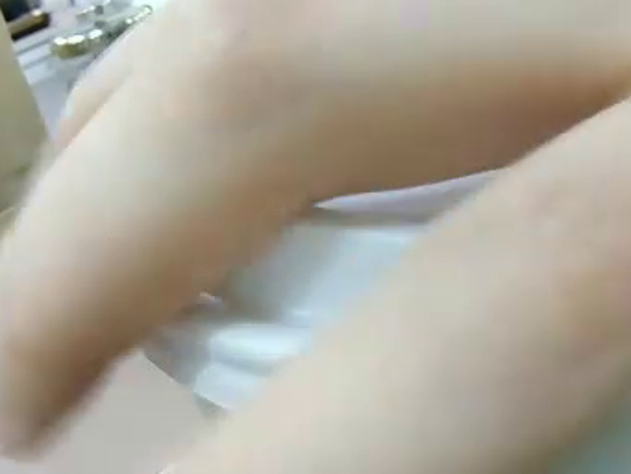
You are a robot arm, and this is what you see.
Q1. How far into the scene is pixel [567, 15], counting from the camera? No need to be exact. Answer in a sentence.
A1. I'd estimate 0.06 m.

Q2. Am I right that pixel [119, 443] is closer to the camera than pixel [339, 26], or not?
A2. No

Q3. Could you estimate how much farther pixel [182, 402] is from the camera than pixel [65, 250]? No need to be exact. Tell me briefly.
A3. 0.29 m, approximately.

Q4. Depth estimate for pixel [8, 93], please. No need to be exact. Tell me briefly.
A4. Close to 0.47 m.

Q5. How far are pixel [182, 402] and pixel [147, 221] from each other? No need to be exact. Tell me briefly.
A5. ~0.31 m

Q6. Next, the distance between pixel [339, 26] and pixel [8, 93]. No need to be exact. Tell me briefly.
A6. Roughly 0.47 m.

Q7. How far away does pixel [147, 221] sit from the point where this was shot? No need to be exact. Answer in a sentence.
A7. The depth is 0.07 m.

